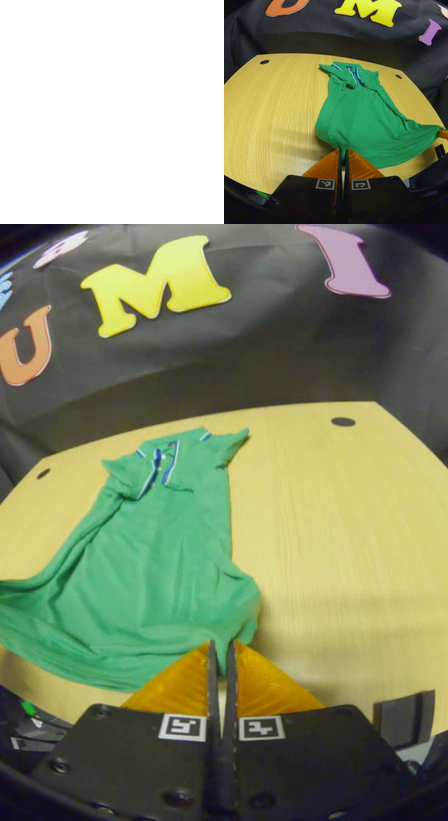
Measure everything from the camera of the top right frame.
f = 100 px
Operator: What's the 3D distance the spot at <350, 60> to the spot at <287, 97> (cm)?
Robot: Looks like 45.5 centimetres.
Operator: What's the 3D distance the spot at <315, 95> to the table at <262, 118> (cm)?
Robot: Looks like 19.3 centimetres.
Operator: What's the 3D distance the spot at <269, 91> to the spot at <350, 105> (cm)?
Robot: Looks like 30.4 centimetres.
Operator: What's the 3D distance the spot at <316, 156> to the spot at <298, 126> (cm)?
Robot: Looks like 9.9 centimetres.
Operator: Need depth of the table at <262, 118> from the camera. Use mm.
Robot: That's 234 millimetres.
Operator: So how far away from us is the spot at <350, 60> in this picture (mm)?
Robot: Estimated at 532 millimetres.
